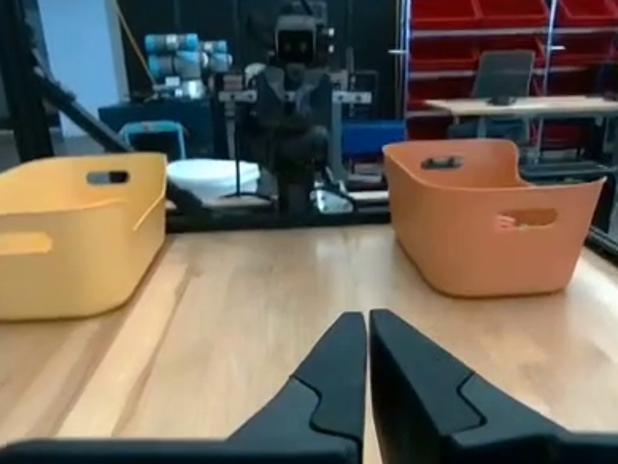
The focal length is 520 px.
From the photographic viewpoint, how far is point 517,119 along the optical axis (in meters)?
3.41

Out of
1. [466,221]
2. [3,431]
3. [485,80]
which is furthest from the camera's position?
[485,80]

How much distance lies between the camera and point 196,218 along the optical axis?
0.77 meters

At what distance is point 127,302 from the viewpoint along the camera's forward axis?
548mm

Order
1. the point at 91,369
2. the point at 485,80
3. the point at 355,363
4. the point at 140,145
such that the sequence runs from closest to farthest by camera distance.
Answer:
1. the point at 355,363
2. the point at 91,369
3. the point at 140,145
4. the point at 485,80

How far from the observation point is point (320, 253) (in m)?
0.67

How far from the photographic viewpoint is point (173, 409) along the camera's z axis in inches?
14.73

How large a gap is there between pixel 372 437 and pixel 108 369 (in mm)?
230

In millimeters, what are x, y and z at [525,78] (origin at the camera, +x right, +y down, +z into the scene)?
(1468, -1041, 3471)

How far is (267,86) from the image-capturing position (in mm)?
561

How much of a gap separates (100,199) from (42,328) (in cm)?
26.9

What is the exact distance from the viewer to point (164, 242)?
28.65 inches

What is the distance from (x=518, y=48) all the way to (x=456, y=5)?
21.26 inches

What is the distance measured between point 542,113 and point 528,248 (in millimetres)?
2890

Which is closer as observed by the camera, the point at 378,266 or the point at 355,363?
the point at 355,363

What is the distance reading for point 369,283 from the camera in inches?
22.42

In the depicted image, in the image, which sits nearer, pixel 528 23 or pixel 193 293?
pixel 193 293

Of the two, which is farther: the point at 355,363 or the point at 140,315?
the point at 140,315

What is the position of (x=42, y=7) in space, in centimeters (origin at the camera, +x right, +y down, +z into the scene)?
(-225.3, -189.6, 435.1)

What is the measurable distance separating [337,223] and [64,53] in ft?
14.77

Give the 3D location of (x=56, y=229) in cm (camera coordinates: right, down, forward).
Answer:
(-22.9, -0.2, 46.6)

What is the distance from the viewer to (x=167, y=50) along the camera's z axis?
2592 millimetres

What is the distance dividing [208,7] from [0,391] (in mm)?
4153
